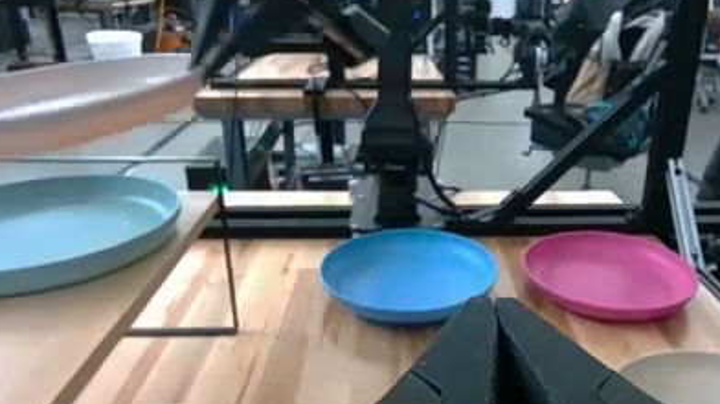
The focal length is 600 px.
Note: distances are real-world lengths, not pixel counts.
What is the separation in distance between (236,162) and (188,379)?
1.470 metres

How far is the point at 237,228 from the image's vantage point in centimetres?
83.1

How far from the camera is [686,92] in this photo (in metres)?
0.713

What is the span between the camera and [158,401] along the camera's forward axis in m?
0.518

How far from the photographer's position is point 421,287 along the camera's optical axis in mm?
661

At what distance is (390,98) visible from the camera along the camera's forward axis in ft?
2.446

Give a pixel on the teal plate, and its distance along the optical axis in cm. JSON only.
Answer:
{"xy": [19, 232], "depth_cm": 48.5}

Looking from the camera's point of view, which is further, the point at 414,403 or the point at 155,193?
the point at 155,193

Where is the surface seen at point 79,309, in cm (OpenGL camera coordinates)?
(-16.2, -6.4, -37.2)

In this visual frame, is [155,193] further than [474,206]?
No

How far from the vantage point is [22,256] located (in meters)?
0.442

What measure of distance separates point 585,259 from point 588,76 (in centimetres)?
194.0

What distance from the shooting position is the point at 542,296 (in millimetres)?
644

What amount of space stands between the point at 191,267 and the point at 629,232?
0.577 m

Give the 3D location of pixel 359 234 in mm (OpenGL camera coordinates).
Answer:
(1, -42, -788)

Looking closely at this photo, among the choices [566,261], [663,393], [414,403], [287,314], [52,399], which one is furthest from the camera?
[566,261]

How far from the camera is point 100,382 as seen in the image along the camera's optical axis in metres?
0.548

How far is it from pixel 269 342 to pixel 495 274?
0.243 meters
